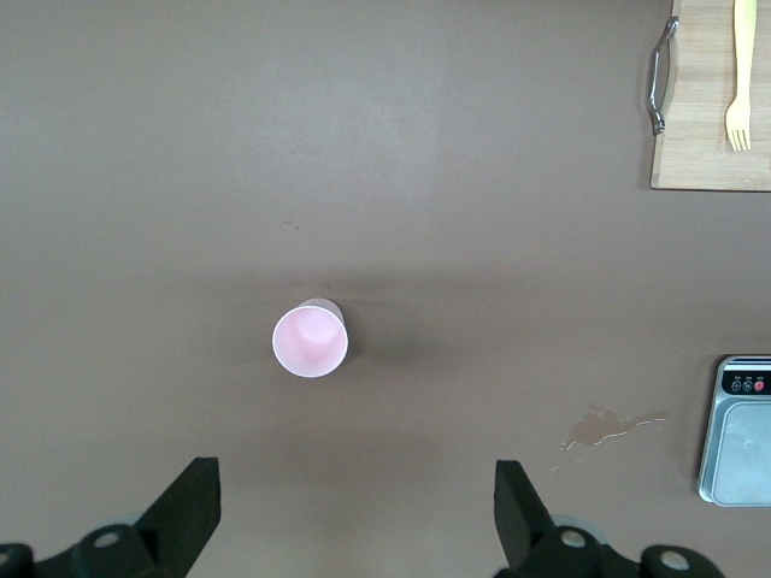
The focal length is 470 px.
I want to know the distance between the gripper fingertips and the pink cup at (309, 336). It's 39.6 centimetres.
